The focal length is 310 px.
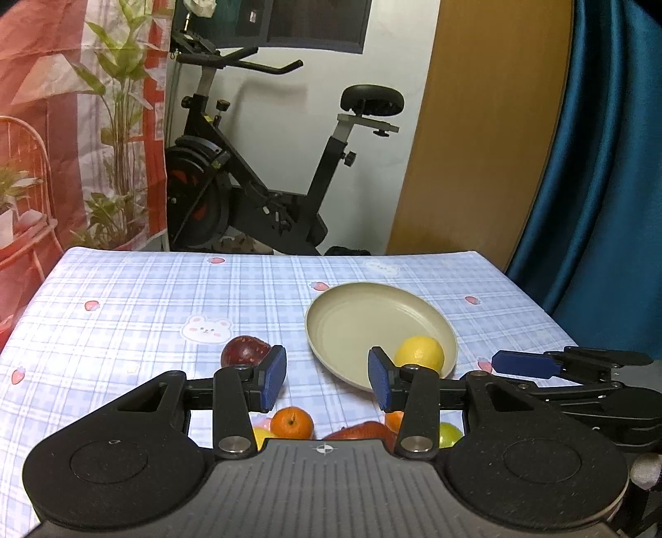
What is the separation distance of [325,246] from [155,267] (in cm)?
105.6

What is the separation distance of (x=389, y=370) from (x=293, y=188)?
1340mm

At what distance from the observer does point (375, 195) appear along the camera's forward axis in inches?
51.56

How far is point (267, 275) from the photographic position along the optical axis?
18.93 inches

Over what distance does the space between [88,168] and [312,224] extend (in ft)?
2.674

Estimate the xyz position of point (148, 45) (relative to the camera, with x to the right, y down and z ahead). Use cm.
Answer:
(-58.1, -77.0, 67.3)

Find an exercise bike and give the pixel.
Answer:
[257, 186]

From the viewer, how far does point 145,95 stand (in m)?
0.776

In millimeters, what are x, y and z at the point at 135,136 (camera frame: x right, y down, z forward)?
(-637, -482, 820)

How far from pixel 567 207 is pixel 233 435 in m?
0.767

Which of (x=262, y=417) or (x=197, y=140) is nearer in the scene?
(x=262, y=417)

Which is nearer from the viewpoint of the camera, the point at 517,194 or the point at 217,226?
the point at 517,194

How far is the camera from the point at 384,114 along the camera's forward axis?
86.8 centimetres

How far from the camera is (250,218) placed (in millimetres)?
1184

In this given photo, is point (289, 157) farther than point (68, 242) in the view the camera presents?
Yes

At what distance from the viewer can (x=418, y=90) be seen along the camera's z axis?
1.042 metres

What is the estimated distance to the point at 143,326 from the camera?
0.345 meters

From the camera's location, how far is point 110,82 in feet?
2.017
